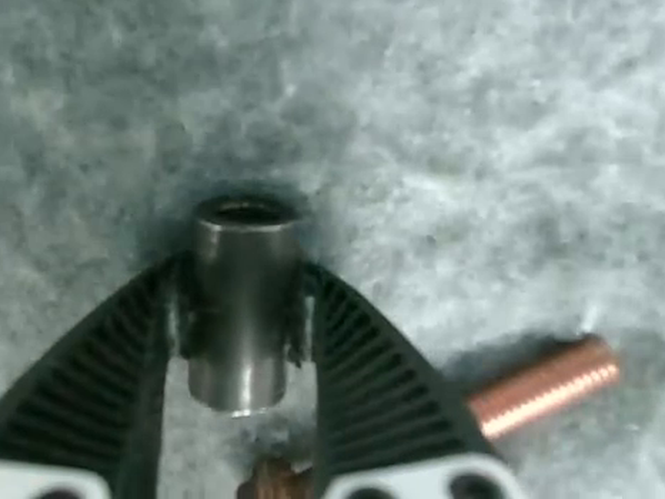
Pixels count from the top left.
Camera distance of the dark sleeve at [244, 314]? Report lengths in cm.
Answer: 11 cm
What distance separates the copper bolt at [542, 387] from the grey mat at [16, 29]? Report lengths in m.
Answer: 0.11 m
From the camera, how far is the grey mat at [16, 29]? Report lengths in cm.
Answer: 11 cm
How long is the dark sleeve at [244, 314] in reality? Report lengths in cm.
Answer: 4 cm
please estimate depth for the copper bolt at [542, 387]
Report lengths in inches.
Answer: 5 in
